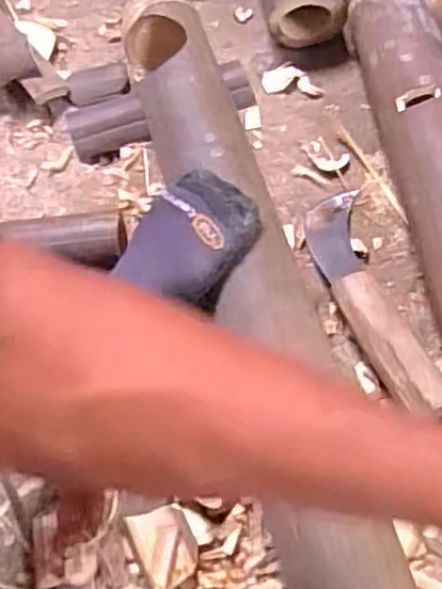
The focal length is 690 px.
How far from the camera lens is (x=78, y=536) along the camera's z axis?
54.7cm

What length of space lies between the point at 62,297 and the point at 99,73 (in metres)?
0.49

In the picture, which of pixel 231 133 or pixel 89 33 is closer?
pixel 231 133

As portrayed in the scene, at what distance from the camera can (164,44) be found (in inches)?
26.12

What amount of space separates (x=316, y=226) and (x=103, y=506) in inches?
11.21

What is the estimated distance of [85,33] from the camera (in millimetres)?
766

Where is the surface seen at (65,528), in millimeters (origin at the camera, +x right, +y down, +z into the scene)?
(-117, 174, 561)

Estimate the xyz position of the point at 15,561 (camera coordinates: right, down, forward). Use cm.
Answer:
(-15.5, 20.0, 56.8)

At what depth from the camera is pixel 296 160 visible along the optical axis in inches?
25.48

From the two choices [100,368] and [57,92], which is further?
[57,92]

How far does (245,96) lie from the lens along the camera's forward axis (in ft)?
2.24

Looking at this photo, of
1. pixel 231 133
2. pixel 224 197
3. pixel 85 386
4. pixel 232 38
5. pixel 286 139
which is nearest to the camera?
pixel 85 386

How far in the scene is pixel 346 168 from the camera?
62.9 cm

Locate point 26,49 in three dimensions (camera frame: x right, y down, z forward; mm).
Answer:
(-198, -249, 687)

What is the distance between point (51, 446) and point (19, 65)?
52.3 centimetres

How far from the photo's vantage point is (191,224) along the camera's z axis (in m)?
0.51

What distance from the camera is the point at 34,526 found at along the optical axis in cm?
57.3

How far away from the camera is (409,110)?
1.876 feet

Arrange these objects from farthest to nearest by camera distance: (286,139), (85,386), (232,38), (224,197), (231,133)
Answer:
1. (232,38)
2. (286,139)
3. (231,133)
4. (224,197)
5. (85,386)

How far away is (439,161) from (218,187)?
0.607 feet

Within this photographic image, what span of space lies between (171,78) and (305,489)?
43.7 cm

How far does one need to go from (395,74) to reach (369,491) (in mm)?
423

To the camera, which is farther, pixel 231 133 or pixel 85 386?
pixel 231 133
